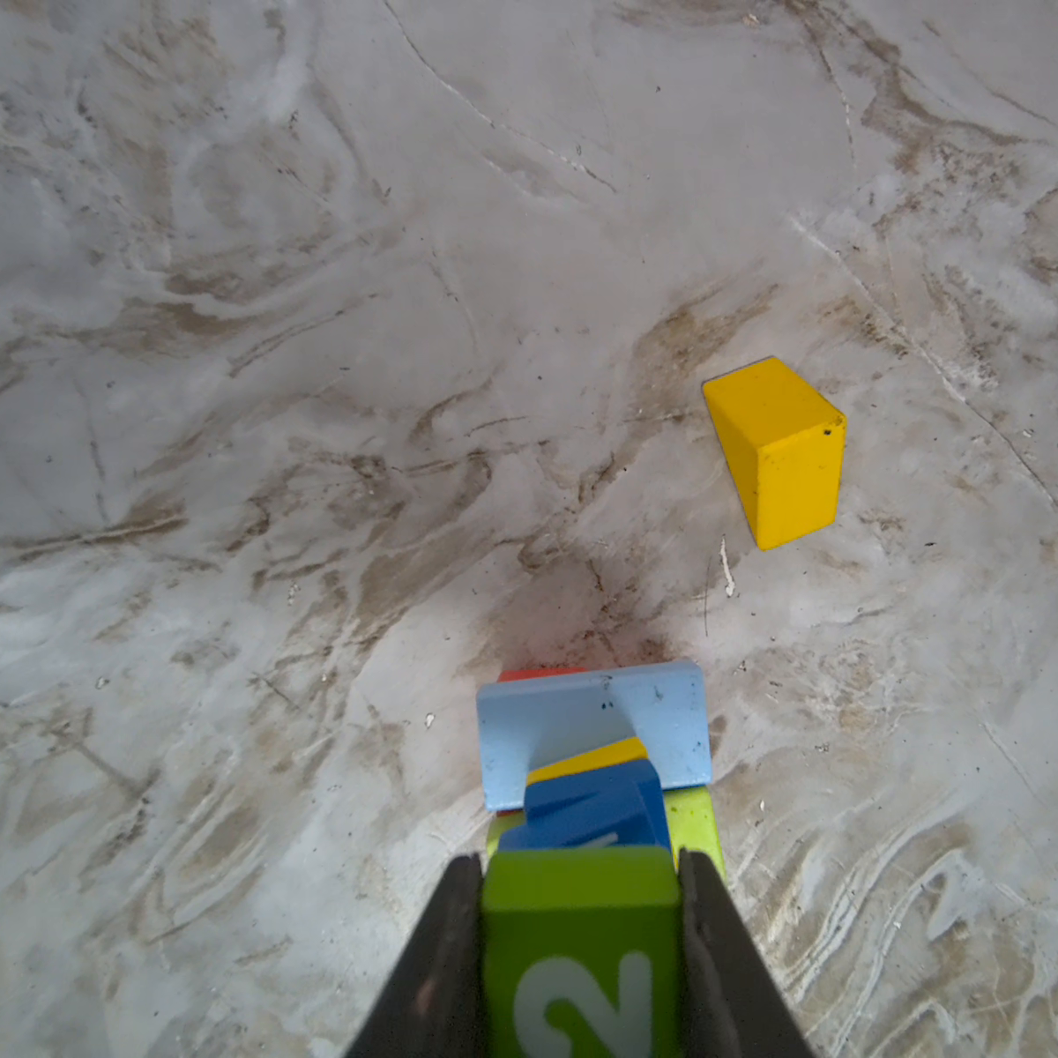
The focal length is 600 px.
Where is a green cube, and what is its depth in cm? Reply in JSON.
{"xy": [577, 909], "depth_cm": 8.3}
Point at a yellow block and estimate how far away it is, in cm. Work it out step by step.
Pixel: (778, 420)
Endpoints: (757, 363), (818, 528)
Apparent size = sqrt((818 - 757)**2 + (528 - 363)**2) = 176 px
Physical size ~ 5.6 cm
Distance = focal length * physical size / apparent size = 600 * 5.6 / 176 = 19.1 cm
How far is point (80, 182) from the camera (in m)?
0.194
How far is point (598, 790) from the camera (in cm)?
13.1
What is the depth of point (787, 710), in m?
0.207
